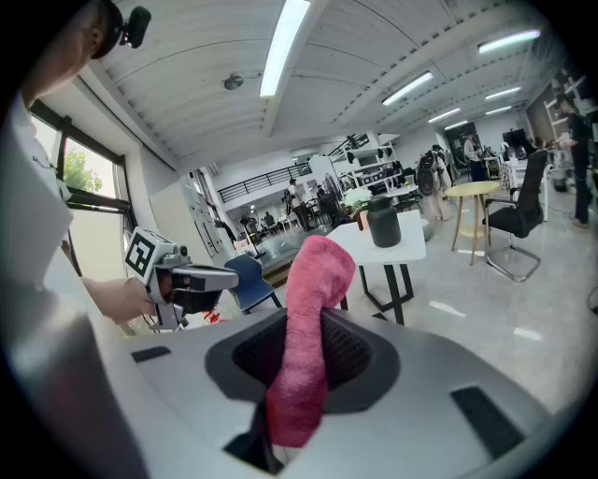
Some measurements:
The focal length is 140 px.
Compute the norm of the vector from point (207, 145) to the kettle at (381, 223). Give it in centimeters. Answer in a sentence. Taking depth into account, point (207, 145) and the kettle at (381, 223) are 321 cm apart.
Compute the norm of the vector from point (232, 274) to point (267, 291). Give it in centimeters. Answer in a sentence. Taking depth into account, point (232, 274) and point (267, 291) are 133 cm apart.
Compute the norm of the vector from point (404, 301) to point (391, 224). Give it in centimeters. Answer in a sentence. Taking depth into account, point (404, 301) and point (391, 224) are 94 cm apart.
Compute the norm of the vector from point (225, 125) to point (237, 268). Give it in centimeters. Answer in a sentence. Taking depth into account, point (225, 125) and point (237, 268) are 239 cm apart.
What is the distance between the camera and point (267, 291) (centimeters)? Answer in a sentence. The camera is separated from point (267, 291) by 140 cm.
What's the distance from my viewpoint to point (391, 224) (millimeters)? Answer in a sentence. Point (391, 224) is at a depth of 540 mm.
